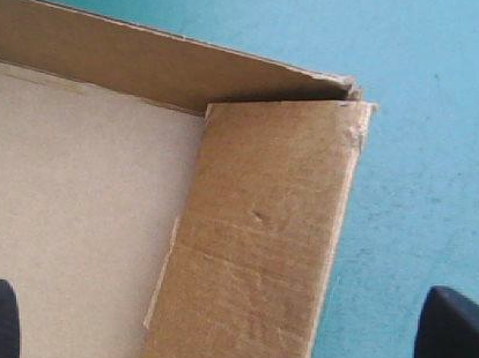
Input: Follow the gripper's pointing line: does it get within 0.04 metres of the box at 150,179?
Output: no
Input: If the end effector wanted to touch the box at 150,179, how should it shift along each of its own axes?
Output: left: 0.037 metres, down: 0.046 metres, forward: 0.200 metres
